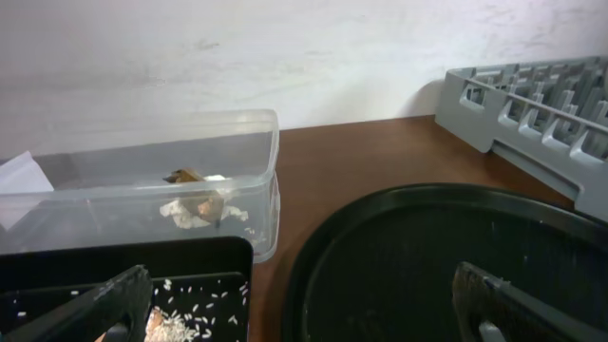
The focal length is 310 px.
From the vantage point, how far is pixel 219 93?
1.910 feet

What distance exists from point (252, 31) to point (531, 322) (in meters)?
0.568

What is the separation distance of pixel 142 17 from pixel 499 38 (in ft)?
2.224

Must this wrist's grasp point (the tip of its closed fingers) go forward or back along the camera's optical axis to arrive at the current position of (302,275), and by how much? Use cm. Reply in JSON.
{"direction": "forward", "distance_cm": 20.3}

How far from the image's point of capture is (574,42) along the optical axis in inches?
26.12

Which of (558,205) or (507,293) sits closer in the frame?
(507,293)

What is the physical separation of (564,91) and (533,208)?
1.284 feet

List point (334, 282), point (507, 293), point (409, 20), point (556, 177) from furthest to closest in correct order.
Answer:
point (409, 20) > point (556, 177) > point (334, 282) > point (507, 293)

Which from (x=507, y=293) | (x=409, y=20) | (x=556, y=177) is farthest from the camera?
(x=409, y=20)

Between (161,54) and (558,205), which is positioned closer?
(558,205)

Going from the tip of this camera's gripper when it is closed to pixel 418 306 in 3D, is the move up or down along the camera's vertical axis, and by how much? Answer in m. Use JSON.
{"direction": "down", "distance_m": 0.086}

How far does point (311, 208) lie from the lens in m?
0.407

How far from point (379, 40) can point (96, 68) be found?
1.671 feet

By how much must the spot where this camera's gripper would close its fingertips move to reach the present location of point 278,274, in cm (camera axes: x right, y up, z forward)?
(-2.6, -7.1, 22.1)

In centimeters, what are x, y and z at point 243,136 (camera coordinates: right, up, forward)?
(-8.7, 5.0, 43.7)

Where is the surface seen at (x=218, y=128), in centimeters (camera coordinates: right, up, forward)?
(-12.0, 6.0, 43.1)

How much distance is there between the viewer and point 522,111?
45.9 cm

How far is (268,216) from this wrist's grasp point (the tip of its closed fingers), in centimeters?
20.3

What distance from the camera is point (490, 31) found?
0.617m

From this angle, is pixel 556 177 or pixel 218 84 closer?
pixel 556 177

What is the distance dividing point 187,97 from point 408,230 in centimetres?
45.4

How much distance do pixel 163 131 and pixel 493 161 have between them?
1.668ft

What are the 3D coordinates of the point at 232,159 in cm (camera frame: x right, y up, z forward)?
(-10.9, 1.9, 46.0)

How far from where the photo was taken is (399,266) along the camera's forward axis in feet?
1.028

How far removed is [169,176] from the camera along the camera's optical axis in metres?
0.459

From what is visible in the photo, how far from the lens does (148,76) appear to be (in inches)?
21.44

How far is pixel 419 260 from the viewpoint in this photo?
1.045 ft
